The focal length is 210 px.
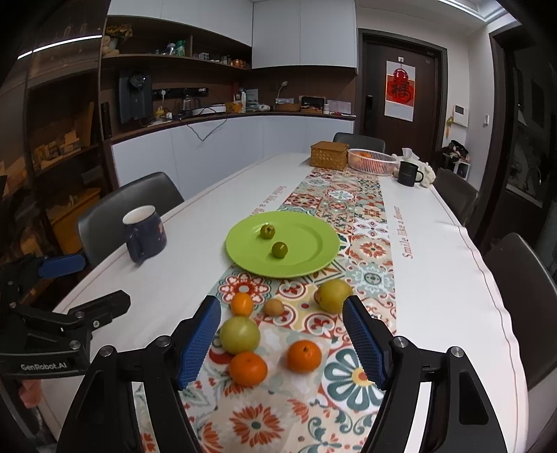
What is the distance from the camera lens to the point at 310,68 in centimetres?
155.5

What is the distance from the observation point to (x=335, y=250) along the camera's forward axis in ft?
1.25

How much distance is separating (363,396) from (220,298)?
0.793 ft

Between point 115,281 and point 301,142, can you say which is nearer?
point 115,281

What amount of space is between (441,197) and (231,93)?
2.22m

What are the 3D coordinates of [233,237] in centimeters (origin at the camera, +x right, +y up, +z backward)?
(-9.6, 0.4, -41.8)

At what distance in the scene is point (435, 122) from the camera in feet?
5.23

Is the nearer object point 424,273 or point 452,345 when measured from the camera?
point 452,345

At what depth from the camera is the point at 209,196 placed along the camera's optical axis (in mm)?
641

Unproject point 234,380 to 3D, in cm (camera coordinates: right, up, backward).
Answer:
(-5.1, -15.1, -19.2)

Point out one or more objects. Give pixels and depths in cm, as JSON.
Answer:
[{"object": "yellow pear", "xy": [332, 296], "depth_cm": 26.8}, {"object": "green plate", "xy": [313, 254], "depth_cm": 39.5}, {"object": "green apple", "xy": [239, 335], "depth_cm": 22.0}, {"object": "dark blue mug", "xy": [143, 236], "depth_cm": 35.7}]

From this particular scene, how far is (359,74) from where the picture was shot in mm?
1548

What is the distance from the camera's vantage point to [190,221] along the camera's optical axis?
1.675 feet

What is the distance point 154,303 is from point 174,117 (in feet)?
4.74

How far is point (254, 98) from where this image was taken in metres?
2.02

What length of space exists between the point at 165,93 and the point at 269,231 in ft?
5.11

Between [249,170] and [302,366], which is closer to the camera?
[302,366]

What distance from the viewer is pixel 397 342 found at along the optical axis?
72mm
